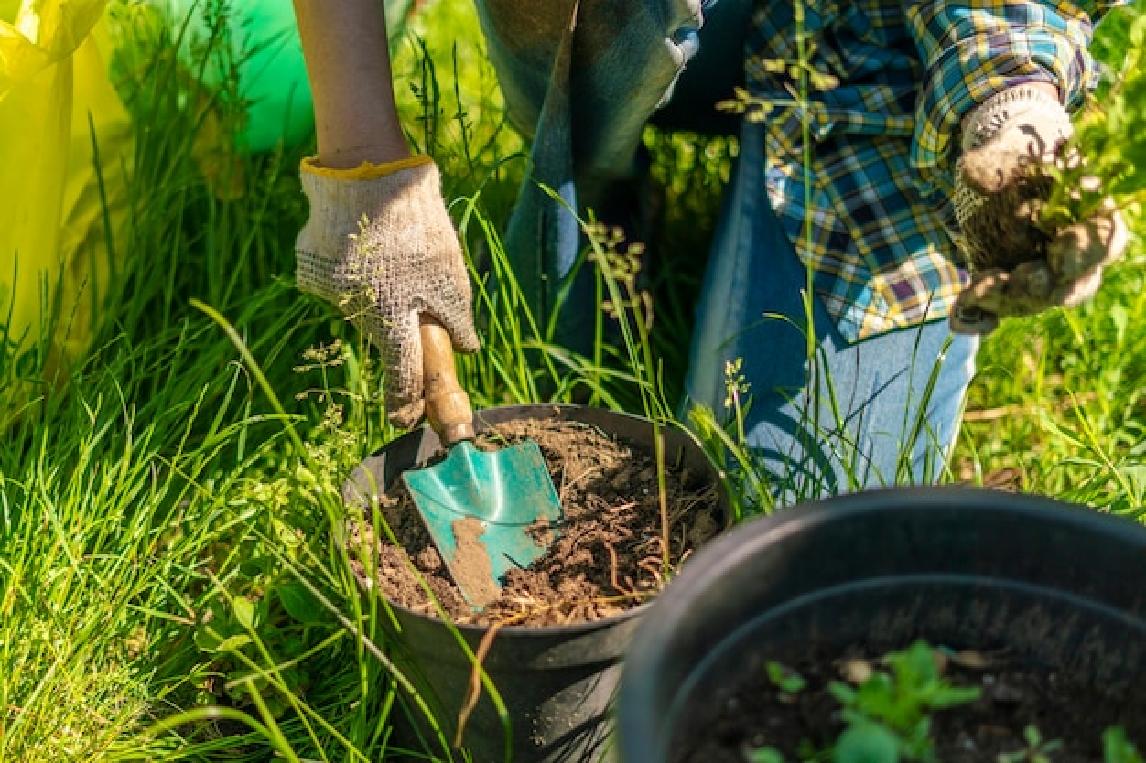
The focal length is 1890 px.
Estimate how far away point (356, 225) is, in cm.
126.7
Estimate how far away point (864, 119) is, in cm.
146.4
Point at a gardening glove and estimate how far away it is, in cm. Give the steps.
Location: (387, 264)
Edge pixels: (354, 169), (423, 410)
Size in the image = sqrt((423 - 354)**2 + (410 - 169)**2) = 251 px
True size ~ 16.9 cm
Distance = focal length * true size / size in the image = 1890 * 16.9 / 251 = 127.3 cm
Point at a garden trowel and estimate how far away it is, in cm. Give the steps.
Location: (476, 487)
Edge pixels: (425, 315), (498, 593)
Size in the image = sqrt((498 - 425)**2 + (593 - 315)**2) = 287 px
True size ~ 19.6 cm
Distance = focal length * true size / size in the image = 1890 * 19.6 / 287 = 129.1 cm
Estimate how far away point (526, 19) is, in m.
1.415
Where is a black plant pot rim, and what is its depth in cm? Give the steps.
Location: (518, 414)
Edge pixels: (368, 590), (694, 436)
Size in the image = sqrt((694 - 368)**2 + (590 - 436)**2) = 361 px
True size ~ 25.6 cm
Distance = focal length * true size / size in the image = 1890 * 25.6 / 361 = 134.0 cm
